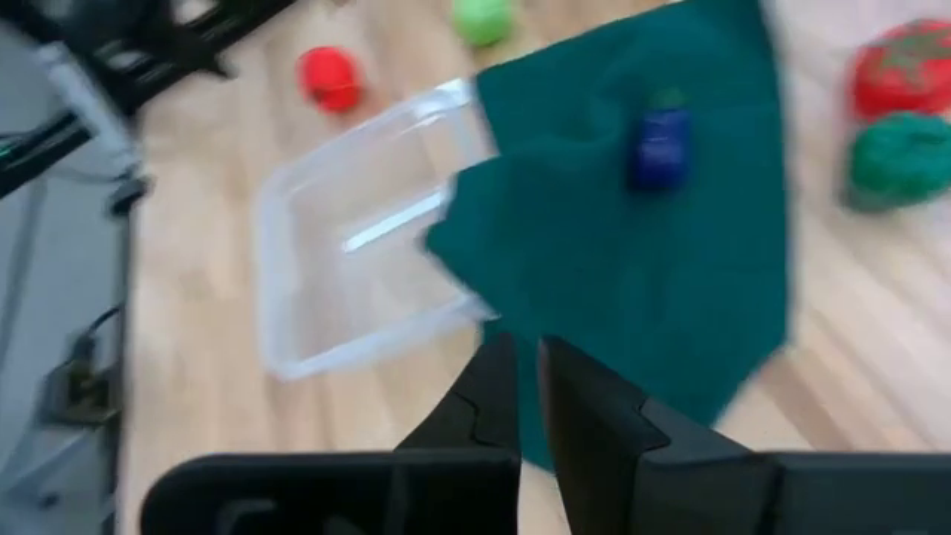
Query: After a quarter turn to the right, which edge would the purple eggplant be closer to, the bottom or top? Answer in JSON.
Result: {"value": "bottom"}
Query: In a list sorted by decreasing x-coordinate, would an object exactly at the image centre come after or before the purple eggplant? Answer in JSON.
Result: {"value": "after"}
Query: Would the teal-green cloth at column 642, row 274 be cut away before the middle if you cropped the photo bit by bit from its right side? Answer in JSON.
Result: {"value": "yes"}
